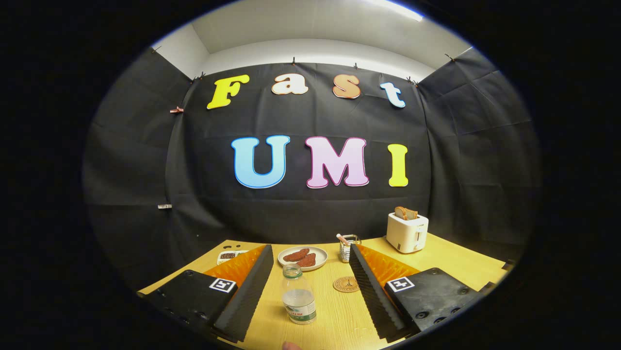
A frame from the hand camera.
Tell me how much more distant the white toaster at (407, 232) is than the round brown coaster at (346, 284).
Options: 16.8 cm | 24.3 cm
16.8 cm
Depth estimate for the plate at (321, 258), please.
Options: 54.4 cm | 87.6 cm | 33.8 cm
54.4 cm
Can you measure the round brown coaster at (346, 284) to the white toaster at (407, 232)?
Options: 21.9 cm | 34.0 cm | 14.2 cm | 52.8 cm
34.0 cm
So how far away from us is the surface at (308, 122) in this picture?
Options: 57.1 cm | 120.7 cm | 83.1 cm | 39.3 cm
83.1 cm
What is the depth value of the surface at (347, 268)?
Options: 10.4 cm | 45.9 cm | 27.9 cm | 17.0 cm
45.9 cm
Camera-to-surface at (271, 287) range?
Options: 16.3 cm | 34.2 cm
34.2 cm
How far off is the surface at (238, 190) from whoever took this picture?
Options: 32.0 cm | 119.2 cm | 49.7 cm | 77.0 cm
77.0 cm
